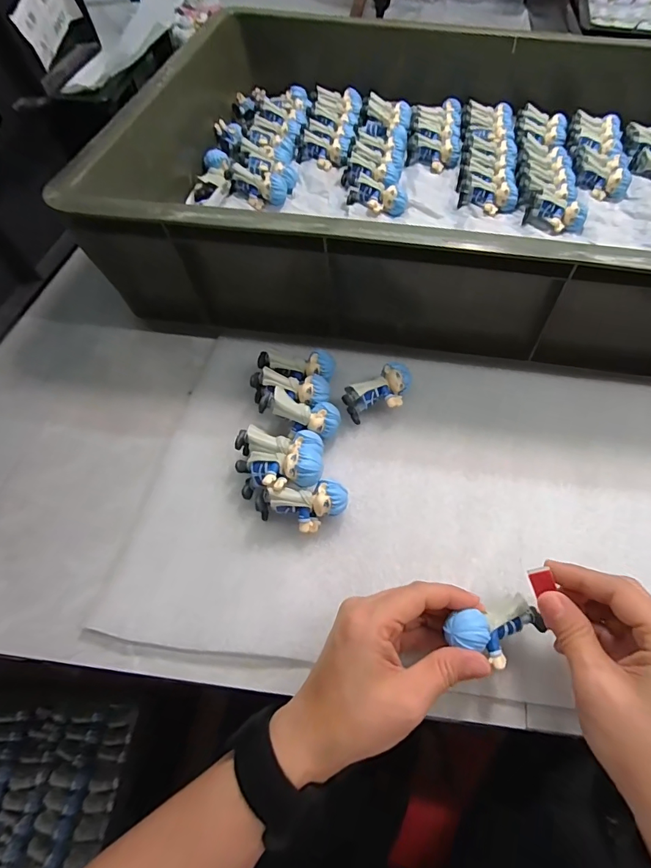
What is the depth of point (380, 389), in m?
0.349
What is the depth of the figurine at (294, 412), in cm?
34.1
